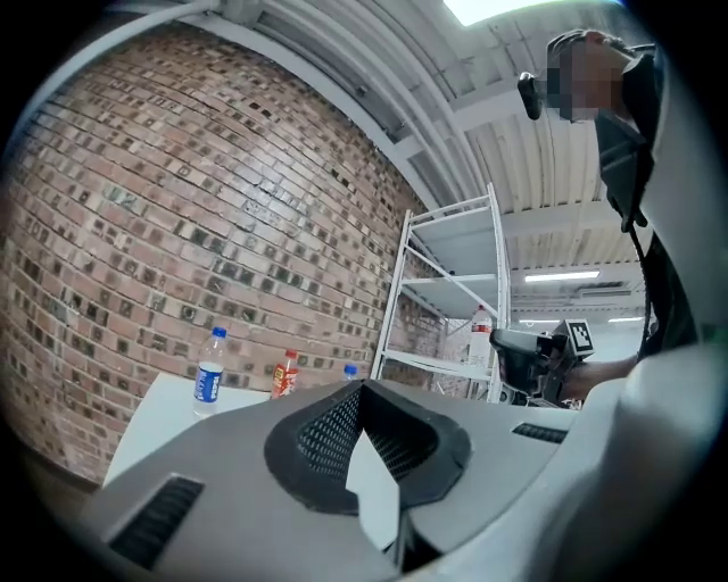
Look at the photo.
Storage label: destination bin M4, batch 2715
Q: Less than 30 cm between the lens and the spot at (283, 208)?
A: no
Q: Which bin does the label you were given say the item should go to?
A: The label says it should go to bin M4.
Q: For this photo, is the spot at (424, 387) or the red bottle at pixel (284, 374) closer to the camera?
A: the red bottle at pixel (284, 374)
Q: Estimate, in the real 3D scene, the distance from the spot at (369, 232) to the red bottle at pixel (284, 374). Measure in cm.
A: 84.1 cm
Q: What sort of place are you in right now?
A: I'm indoors, in a room with a brick wall and a white ceiling with bright lights.
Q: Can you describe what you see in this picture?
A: Beyond my gripper, I see several bottles on a white table by a brick wall, a white metal shelving unit, and a person on the right beside a dark handheld device.
